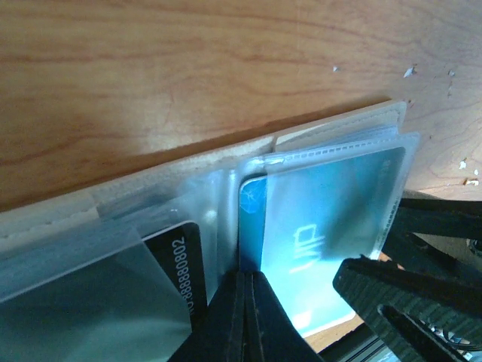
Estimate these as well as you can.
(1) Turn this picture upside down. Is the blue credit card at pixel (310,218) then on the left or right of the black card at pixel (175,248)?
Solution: left
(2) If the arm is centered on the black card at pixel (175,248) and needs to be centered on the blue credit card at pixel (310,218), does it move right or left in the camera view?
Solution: right
